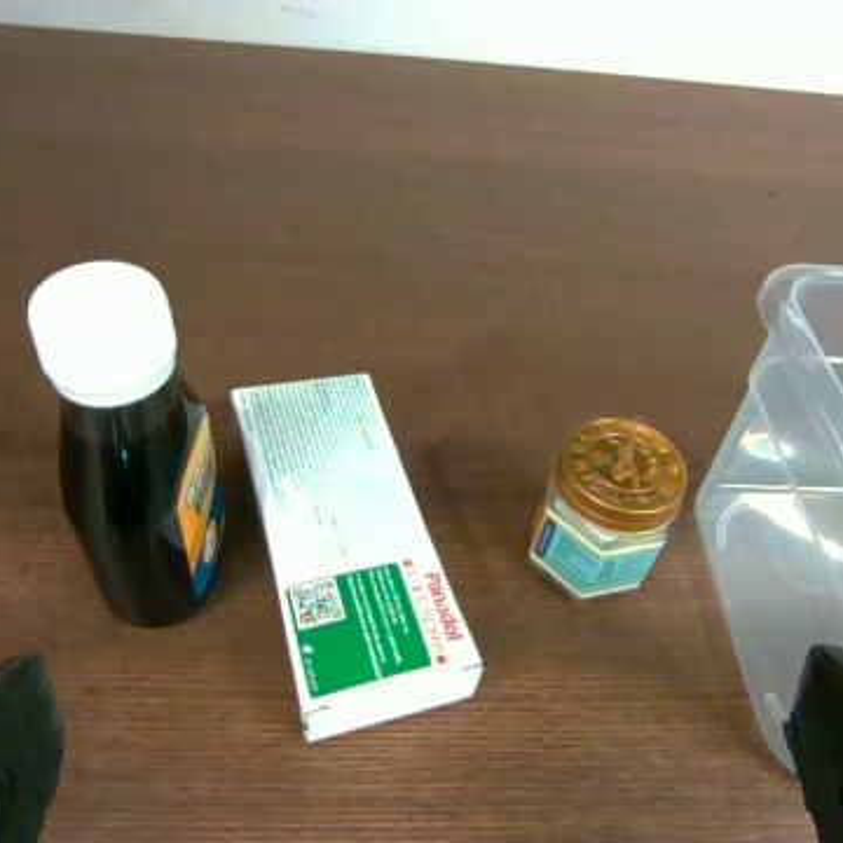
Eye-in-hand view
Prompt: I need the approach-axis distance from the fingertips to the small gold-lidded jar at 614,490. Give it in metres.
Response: about 0.125 metres

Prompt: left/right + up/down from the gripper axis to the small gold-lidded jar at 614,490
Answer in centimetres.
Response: right: 5.5 centimetres, down: 4.6 centimetres

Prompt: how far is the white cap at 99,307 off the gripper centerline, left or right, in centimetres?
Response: left: 7.5 centimetres

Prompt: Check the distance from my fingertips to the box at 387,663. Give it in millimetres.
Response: about 118 millimetres

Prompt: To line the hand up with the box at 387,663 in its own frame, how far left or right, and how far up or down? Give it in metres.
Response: left: 0.011 metres, down: 0.079 metres

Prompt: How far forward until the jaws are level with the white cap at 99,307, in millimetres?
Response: about 96 millimetres

